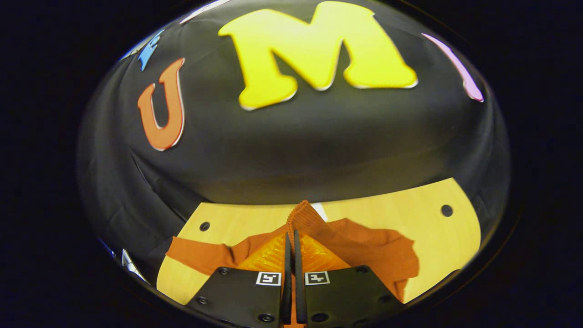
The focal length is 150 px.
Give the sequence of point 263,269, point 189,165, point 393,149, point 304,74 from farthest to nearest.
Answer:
1. point 189,165
2. point 393,149
3. point 304,74
4. point 263,269

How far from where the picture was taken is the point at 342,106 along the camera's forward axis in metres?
0.262

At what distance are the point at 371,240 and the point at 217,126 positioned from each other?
47.9cm

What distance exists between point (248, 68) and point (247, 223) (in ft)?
1.627

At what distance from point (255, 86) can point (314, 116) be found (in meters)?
0.144

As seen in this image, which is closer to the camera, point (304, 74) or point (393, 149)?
point (304, 74)

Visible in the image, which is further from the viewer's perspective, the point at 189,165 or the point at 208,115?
the point at 189,165

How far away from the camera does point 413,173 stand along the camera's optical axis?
1.098 feet

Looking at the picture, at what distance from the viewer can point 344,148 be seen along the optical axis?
317 millimetres

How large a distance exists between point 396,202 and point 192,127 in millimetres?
630

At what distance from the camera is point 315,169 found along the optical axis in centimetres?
36.1

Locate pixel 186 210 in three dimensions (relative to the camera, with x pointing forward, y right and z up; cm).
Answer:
(61.0, -57.2, -26.4)

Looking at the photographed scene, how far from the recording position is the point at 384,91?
224 millimetres

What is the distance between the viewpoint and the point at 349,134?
0.965ft

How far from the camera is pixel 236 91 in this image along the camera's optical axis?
26.2 cm

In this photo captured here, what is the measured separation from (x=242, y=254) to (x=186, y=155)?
0.367 meters

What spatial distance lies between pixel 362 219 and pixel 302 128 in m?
0.313

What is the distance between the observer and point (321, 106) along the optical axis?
0.269 metres

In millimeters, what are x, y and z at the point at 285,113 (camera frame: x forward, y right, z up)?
(284, -14, 127)

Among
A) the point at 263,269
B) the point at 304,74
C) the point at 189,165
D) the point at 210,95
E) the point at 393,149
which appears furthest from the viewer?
the point at 189,165

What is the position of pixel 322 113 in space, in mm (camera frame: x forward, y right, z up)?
(276, 63, 126)

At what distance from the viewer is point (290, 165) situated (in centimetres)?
35.7

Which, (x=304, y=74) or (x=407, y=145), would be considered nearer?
(x=304, y=74)
